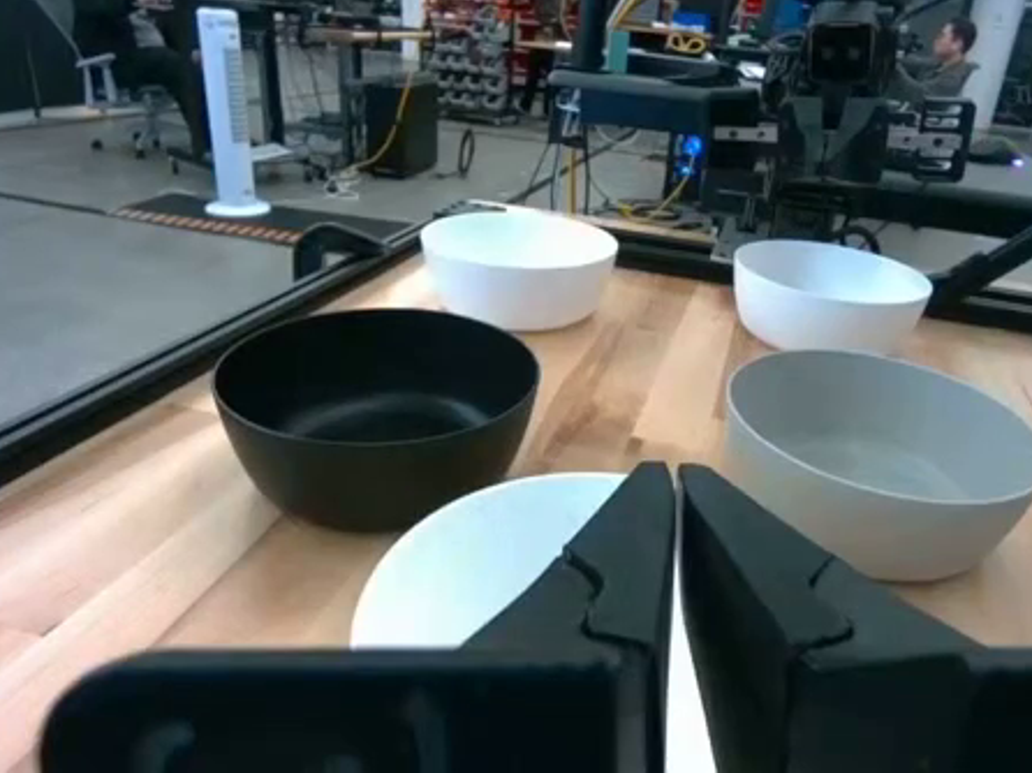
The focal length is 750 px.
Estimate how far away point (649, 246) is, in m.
0.798
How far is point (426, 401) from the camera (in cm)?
47.0
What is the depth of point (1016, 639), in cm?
35.1
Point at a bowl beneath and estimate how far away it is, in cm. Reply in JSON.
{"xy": [880, 452], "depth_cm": 48.0}
